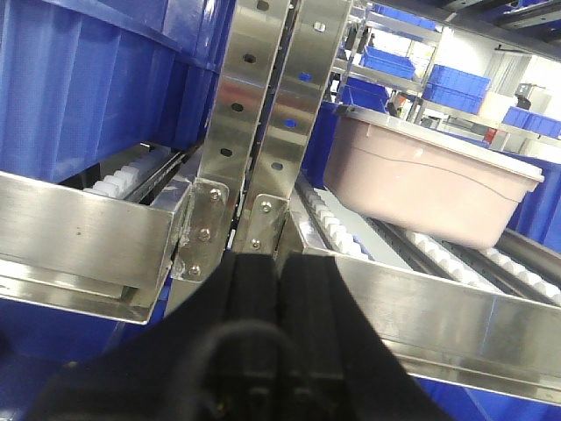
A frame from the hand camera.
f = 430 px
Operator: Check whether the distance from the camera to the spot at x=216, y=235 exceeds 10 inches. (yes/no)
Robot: Yes
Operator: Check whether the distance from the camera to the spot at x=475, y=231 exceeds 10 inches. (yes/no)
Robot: Yes
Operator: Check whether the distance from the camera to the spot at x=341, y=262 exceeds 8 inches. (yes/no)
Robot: Yes
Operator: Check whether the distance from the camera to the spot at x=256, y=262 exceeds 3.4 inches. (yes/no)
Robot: Yes
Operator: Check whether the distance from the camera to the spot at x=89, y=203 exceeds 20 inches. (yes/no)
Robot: No
